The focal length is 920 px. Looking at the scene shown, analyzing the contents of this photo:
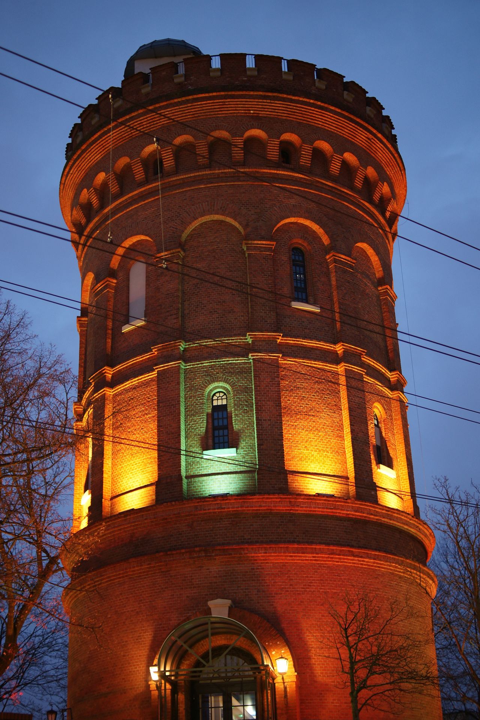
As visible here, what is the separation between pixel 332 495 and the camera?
80.3 ft

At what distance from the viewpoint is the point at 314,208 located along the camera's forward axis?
27.8 meters

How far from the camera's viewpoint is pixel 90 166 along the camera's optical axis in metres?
29.9

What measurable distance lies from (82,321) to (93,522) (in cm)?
848

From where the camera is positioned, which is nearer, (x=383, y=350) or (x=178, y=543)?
(x=178, y=543)

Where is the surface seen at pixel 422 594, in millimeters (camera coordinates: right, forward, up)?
(5118, 25672, -6567)

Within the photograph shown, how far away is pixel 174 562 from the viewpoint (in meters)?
23.0

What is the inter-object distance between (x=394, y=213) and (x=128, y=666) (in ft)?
57.4

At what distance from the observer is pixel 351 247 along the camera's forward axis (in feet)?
93.5

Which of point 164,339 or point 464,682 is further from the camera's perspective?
point 464,682

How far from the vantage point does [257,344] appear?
25250 mm

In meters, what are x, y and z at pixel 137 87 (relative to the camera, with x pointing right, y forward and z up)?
(-3.23, 28.75, 8.53)

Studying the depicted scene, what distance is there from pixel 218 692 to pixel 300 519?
468 centimetres

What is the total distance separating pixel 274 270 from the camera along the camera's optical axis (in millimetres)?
26859

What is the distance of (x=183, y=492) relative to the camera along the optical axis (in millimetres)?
24000

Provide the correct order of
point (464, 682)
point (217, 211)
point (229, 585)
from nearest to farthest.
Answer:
point (229, 585)
point (217, 211)
point (464, 682)

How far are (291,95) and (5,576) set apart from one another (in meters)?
16.5

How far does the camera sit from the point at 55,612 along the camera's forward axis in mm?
20250

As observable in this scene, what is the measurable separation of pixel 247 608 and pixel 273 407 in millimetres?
5419

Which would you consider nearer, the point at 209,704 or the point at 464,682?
the point at 209,704

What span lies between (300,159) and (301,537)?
1167cm

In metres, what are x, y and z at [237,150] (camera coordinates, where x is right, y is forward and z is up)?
(-0.07, 27.47, 6.26)

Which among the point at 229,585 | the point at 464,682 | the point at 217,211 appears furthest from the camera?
the point at 464,682
